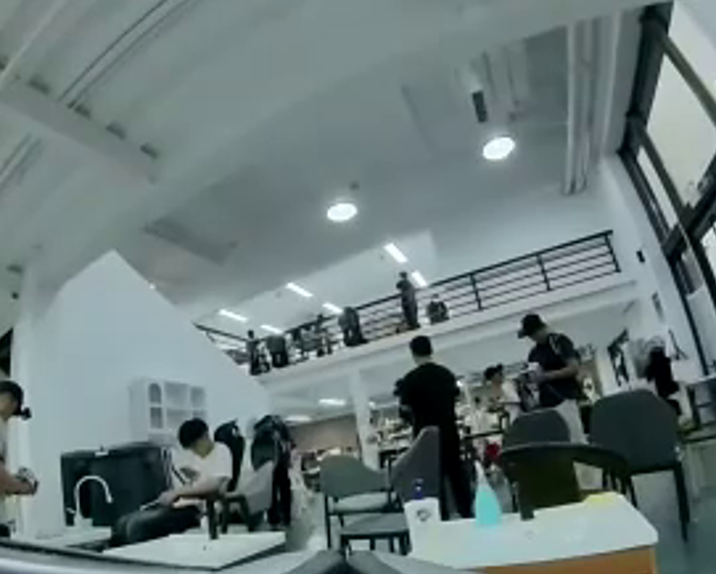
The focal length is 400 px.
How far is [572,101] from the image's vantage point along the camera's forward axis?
501.3cm

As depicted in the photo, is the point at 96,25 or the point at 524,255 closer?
the point at 96,25

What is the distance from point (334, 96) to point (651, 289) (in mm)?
5697

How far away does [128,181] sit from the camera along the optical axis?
88.01 inches

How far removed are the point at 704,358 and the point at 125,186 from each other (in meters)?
6.571

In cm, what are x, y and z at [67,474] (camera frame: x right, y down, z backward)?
(-219.5, 131.9, -235.7)

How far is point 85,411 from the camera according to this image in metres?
3.043

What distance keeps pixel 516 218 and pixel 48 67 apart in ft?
23.534

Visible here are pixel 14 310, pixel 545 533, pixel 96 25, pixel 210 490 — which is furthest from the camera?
pixel 14 310

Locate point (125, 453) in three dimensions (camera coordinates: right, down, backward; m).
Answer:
(-1.699, 1.152, -2.464)

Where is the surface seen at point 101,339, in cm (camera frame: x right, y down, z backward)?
(-255.9, 45.1, -355.4)

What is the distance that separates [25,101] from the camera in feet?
4.950

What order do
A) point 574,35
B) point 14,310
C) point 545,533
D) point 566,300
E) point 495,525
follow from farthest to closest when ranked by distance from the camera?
point 566,300 → point 574,35 → point 14,310 → point 495,525 → point 545,533

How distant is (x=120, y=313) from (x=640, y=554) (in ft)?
15.221

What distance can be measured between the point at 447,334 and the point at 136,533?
5.840 m

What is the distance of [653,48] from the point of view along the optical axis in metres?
3.686

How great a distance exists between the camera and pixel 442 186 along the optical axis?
740.5cm

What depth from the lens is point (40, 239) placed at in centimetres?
254.2

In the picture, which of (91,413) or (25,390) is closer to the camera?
(25,390)

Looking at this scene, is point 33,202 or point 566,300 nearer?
point 33,202

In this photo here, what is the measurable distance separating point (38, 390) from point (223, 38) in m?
2.591

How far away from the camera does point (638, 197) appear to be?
543.6 cm

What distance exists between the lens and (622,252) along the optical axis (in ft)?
20.040
